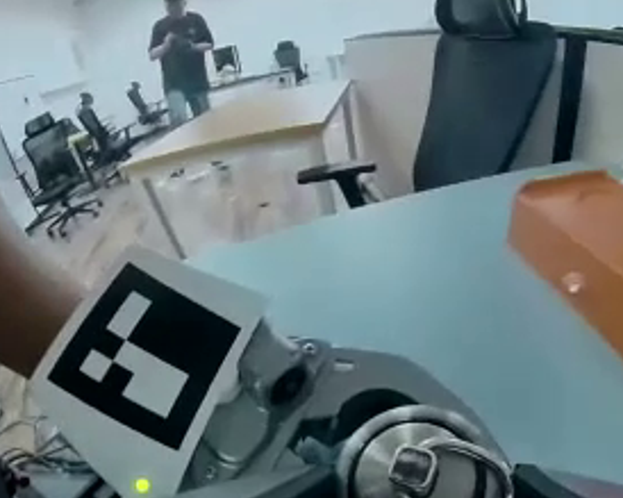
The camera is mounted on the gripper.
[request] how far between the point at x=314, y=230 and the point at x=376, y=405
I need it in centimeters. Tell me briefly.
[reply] About 36.0 cm apart.
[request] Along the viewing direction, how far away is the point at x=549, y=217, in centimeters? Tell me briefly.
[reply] Looks like 28.6 cm.
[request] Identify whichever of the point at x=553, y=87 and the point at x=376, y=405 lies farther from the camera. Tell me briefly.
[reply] Looks like the point at x=553, y=87.
